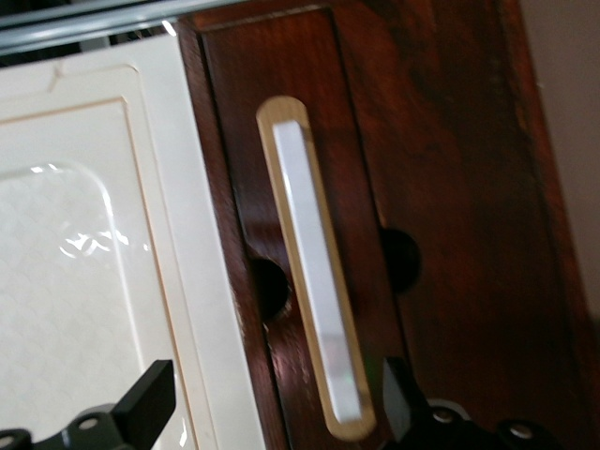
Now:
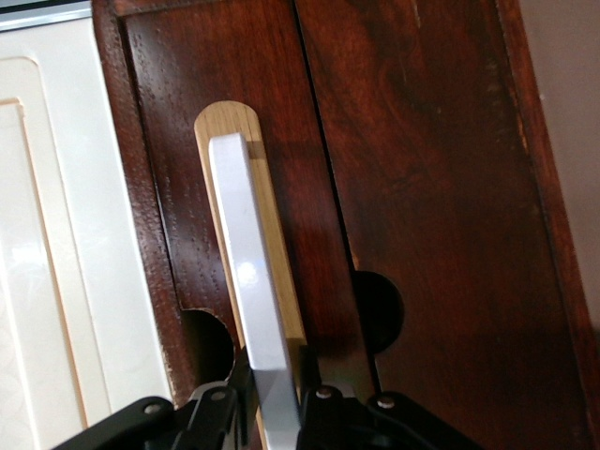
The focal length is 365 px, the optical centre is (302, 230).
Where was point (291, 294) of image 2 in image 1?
[332, 245]
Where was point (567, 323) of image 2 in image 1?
[557, 272]
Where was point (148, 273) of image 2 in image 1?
[220, 227]
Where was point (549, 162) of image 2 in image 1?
[543, 139]
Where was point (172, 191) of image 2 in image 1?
[240, 166]
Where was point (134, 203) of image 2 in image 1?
[210, 176]
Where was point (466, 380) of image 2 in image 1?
[472, 316]
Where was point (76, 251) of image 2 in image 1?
[167, 213]
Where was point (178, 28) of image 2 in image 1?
[243, 39]
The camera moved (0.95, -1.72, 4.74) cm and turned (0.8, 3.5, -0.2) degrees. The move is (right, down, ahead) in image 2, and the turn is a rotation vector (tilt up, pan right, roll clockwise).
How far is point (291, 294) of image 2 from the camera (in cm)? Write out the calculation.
Same point in image 1: (332, 245)
Lens distortion: small
With the camera's turn undone = (332, 245) rotated by (-0.8, -3.5, 0.2) degrees = (310, 250)
Disparity in y = 250 - 294 = -44 px
Pixels from centre = 250 - 230 = 20 px
Depth = (focal length · move down - pixels from centre · move ahead) / disparity = (365 · (-1.72) - 20 · 4.74) / (-44) = (-627.8 - 94.8) / (-44) = -722.6 / (-44) = 16.4 cm
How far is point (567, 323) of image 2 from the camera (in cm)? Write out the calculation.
Same point in image 1: (557, 272)
Lens distortion: small
With the camera's turn undone = (557, 272) rotated by (-0.8, -3.5, 0.2) degrees = (525, 276)
Disparity in y = 276 - 323 = -47 px
Pixels from centre = 276 - 230 = 46 px
Depth = (focal length · move down - pixels from centre · move ahead) / disparity = (365 · (-1.72) - 46 · 4.74) / (-47) = (-627.8 - 218.04) / (-47) = -845.84 / (-47) = 18.0 cm
